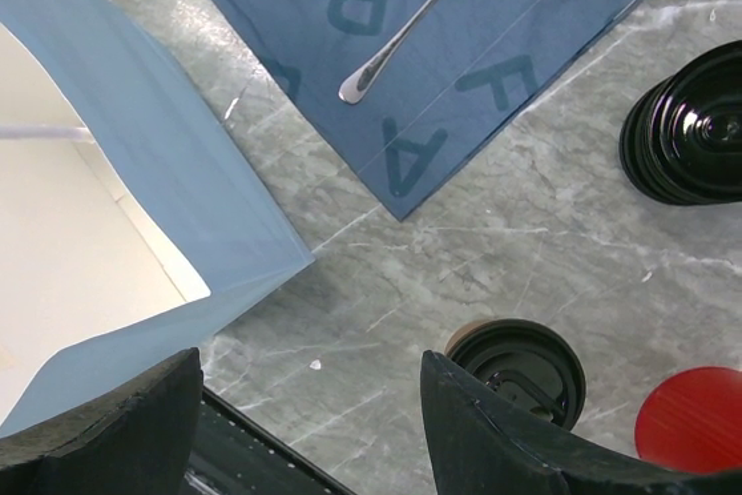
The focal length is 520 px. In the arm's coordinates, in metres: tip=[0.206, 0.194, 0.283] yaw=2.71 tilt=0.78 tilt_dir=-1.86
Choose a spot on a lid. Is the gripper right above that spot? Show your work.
Lid: pixel (524, 362)
Where the gripper would land: (369, 285)
Offset right in the picture ≈ 0.099 m
Offset up in the picture ≈ -0.036 m
Picture right, in the arm's axes = (cos(yaw), sin(yaw)) = (cos(2.71), sin(2.71)) = (-0.908, 0.418)
Picture up, in the arm's axes = (-sin(yaw), cos(yaw)) = (-0.418, -0.908)
Move = offset right · picture right + offset up · picture up = 0.099 · (-0.908, 0.418) + (-0.036) · (-0.418, -0.908) = (-0.075, 0.074) m
New position = tip + move = (0.206, 0.194) + (-0.075, 0.074) = (0.131, 0.268) m
Length of the move = √((-0.075)² + 0.074²) = 0.105 m
Lined up (within 0.02 m)? 0.105 ≥ 0.02, so no
